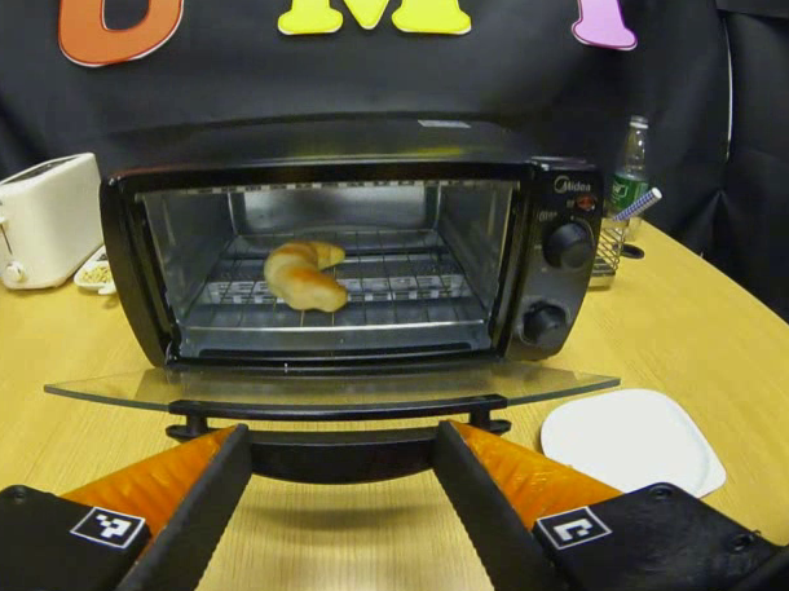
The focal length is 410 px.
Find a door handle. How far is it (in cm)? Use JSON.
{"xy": [336, 415], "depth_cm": 14.0}
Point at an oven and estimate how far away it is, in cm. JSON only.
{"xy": [356, 252], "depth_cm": 41.3}
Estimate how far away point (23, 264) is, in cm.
38.4
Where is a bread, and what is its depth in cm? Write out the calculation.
Location: (305, 273)
Edges: (264, 277), (335, 277)
Apparent size = 335 - 264 = 71 px
Physical size: about 5.5 cm
Depth = focal length * physical size / apparent size = 410 * 5.5 / 71 = 31.8 cm
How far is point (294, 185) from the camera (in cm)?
21.5
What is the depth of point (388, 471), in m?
0.132
